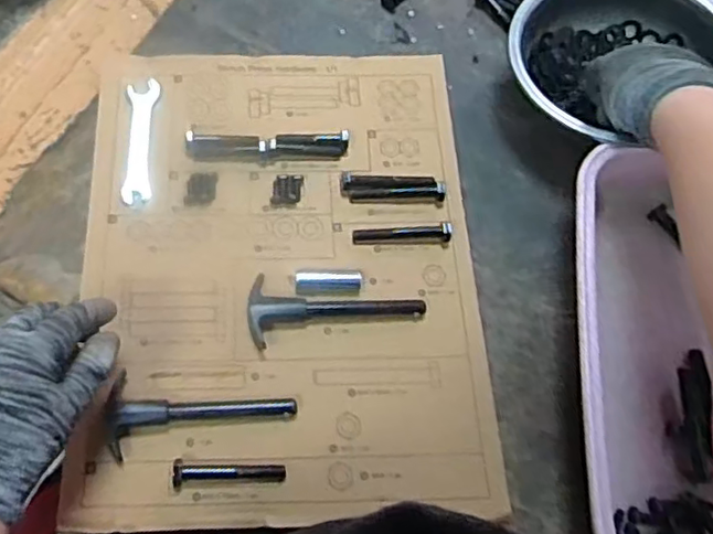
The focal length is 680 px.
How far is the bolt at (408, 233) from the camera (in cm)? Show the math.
Edges: (351, 235), (452, 232)
Physical size across the line of sight ≈ 7.9 cm
Size in the image = √((452 - 351)² + (235 - 232)²) = 101 px
Distance = focal length × physical size / size in the image = 680 × 7.9 / 101 = 53.2 cm
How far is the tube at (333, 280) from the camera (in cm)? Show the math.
Edges: (294, 281), (363, 281)
Physical size across the line of sight ≈ 5.2 cm
Size in the image = 363 - 294 = 69 px
Distance = focal length × physical size / size in the image = 680 × 5.2 / 69 = 51.2 cm
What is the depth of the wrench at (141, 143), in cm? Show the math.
Edges: (147, 78), (141, 207)
Physical size across the line of sight ≈ 10.7 cm
Size in the image = √((147 - 141)² + (207 - 78)²) = 129 px
Distance = focal length × physical size / size in the image = 680 × 10.7 / 129 = 56.4 cm
